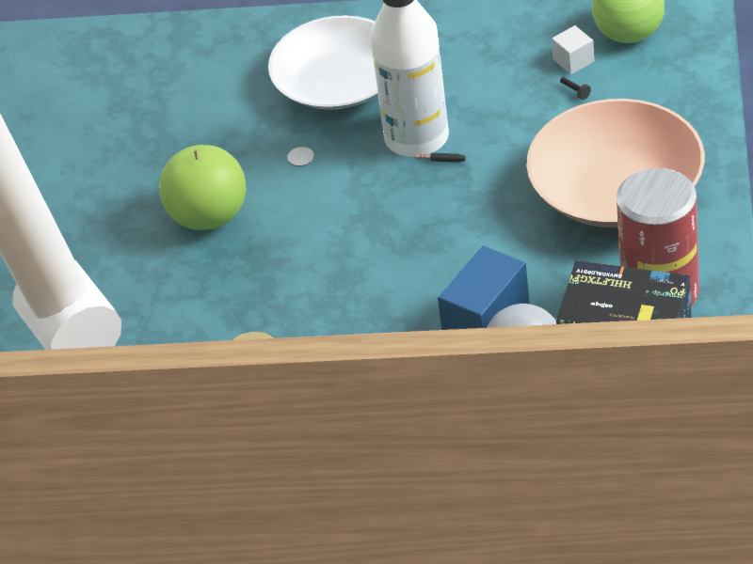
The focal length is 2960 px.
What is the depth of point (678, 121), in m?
2.632
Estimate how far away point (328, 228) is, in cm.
263.5
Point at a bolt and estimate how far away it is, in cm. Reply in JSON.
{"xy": [580, 90], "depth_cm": 270.9}
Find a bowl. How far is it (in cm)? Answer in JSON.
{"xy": [608, 153], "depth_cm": 265.8}
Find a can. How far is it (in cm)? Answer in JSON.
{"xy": [659, 224], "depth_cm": 243.3}
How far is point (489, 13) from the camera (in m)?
2.814
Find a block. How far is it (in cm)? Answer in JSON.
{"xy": [483, 290], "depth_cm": 248.6}
